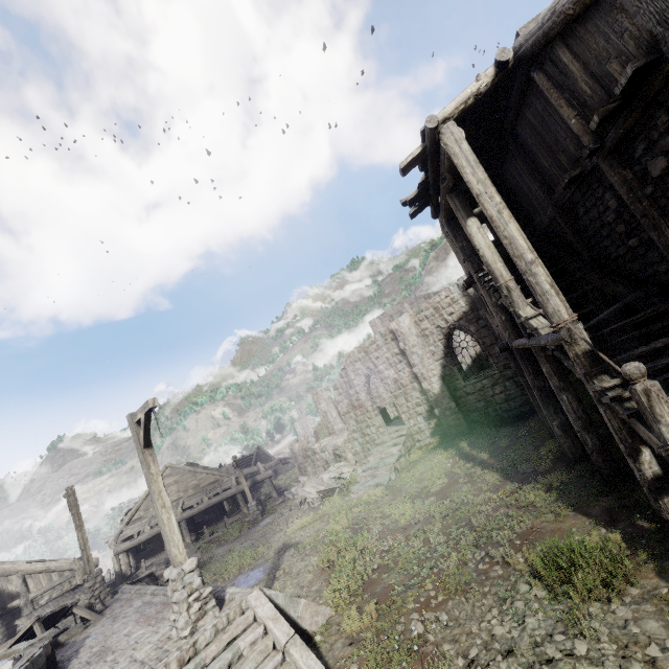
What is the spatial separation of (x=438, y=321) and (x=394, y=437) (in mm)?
7728

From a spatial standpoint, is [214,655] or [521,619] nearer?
[521,619]

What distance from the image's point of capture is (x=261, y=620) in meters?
6.79

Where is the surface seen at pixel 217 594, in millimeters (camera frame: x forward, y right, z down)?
(8016, -2793, 6225)

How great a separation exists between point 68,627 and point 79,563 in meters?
9.53

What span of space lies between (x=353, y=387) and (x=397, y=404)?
350 cm

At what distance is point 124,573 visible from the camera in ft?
79.0

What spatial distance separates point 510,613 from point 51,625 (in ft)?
47.1

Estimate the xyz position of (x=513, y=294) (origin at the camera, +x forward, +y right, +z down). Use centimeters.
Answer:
(882, 473, -106)

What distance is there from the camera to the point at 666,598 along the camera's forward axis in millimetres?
4652

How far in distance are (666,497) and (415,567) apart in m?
5.39

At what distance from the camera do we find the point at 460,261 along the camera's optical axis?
44.9 ft

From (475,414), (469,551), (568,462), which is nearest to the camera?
(469,551)

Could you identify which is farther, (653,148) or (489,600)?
(489,600)

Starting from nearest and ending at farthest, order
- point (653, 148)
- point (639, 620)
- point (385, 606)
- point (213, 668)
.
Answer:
point (639, 620)
point (653, 148)
point (213, 668)
point (385, 606)

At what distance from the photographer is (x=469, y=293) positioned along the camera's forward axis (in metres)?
17.2

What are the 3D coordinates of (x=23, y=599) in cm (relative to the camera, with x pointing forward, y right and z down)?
(1759, -1636, 1394)

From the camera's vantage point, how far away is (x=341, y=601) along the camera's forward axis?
8289 mm

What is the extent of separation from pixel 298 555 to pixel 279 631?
23.5 ft

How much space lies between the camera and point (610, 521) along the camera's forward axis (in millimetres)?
6762

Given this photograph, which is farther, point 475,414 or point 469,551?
point 475,414

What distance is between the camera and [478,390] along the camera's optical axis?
17953mm

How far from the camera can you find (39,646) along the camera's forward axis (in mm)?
8281
